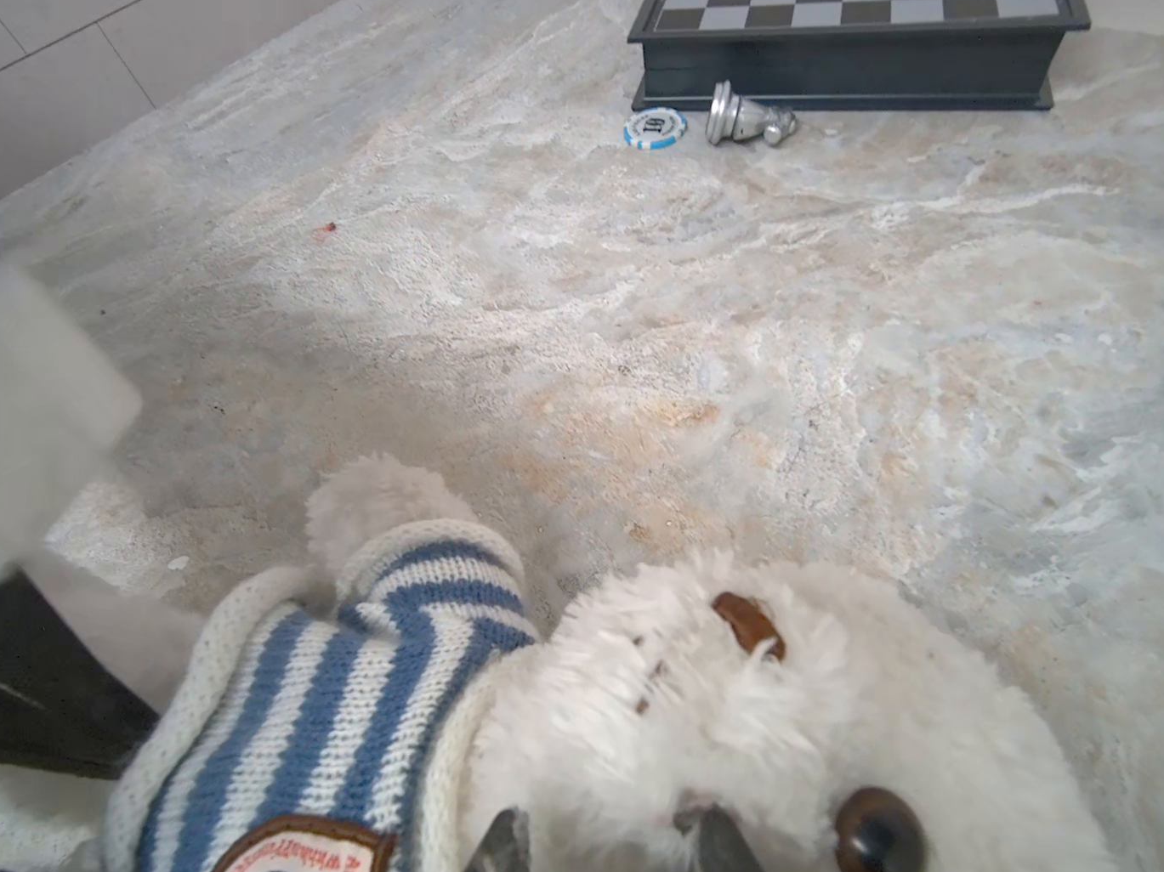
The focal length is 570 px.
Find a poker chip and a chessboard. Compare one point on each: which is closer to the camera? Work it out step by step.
Poker chip: at (655, 126), depth ≈ 37.2 cm
Chessboard: at (820, 37), depth ≈ 33.3 cm
Compare the depths: 33.3 < 37.2
Answer: chessboard
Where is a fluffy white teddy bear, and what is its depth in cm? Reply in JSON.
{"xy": [763, 693], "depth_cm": 9.3}
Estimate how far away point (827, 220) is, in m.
0.309
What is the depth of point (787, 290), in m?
0.288
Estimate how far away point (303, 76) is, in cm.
48.5
